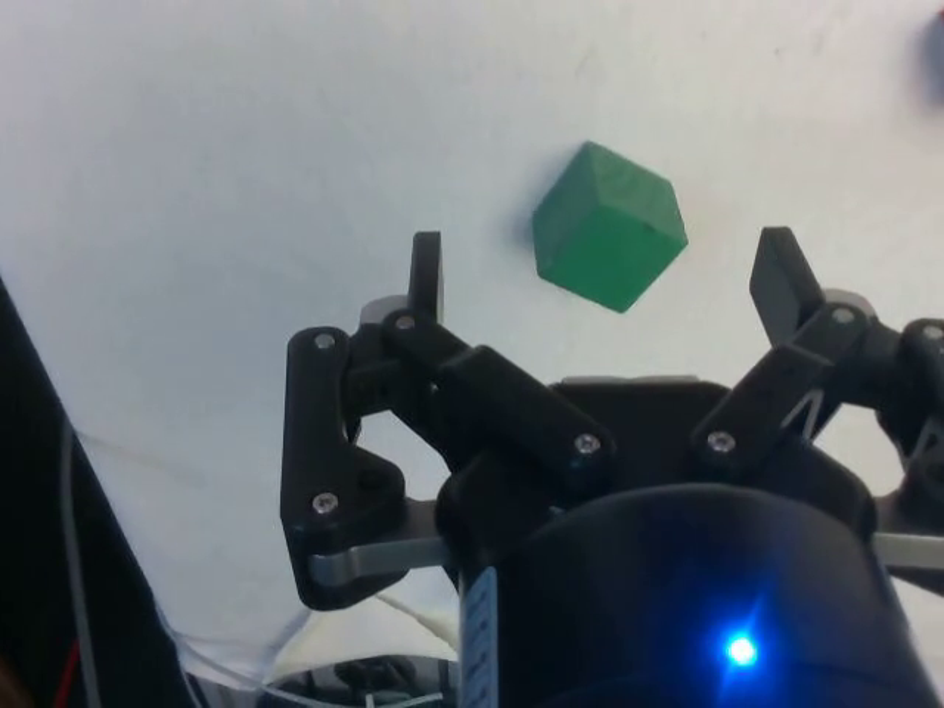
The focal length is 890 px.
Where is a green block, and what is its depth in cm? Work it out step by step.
Pixel: (608, 227)
Opposite edges: (577, 292), (641, 169)
Size in pixels = √((641 − 577)² + (292 − 169)²) = 139 px
Actual size ≈ 6.5 cm
Depth = focal length × actual size / size in pixels = 890 × 6.5 / 139 = 41.6 cm
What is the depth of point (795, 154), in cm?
42.4
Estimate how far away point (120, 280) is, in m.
0.485
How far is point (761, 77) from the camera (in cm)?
39.6
